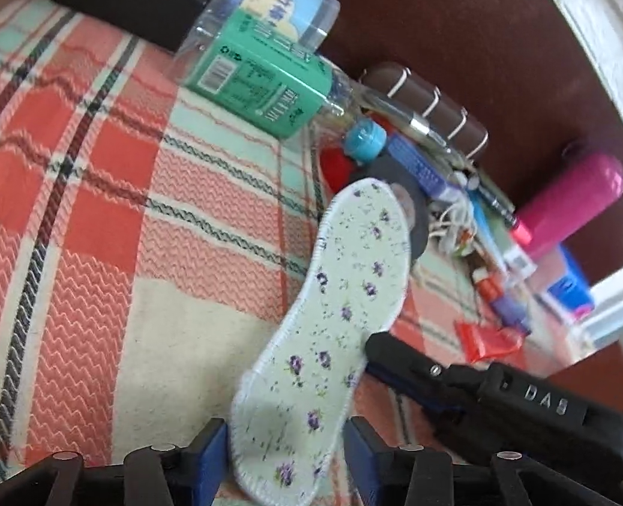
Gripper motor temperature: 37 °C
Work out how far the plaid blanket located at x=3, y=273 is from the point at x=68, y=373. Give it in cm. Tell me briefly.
From the plaid blanket located at x=3, y=273 to the point at x=68, y=373 it is 4.4 cm.
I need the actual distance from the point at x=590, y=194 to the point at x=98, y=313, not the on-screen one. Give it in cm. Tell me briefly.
As the crow flies, the point at x=590, y=194 to the point at x=98, y=313 is 51.8 cm.
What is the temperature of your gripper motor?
My gripper motor is at 37 °C.
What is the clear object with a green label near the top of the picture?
A plastic bottle
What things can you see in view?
Plaid cloth, floral fabric pad, plastic bottle, pink bottle, red packet, assorted clutter, gripper
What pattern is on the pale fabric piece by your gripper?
It has a print of small purple flowers on a pale background.
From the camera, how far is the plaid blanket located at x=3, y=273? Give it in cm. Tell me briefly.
The plaid blanket located at x=3, y=273 has a depth from the camera of 13.2 cm.
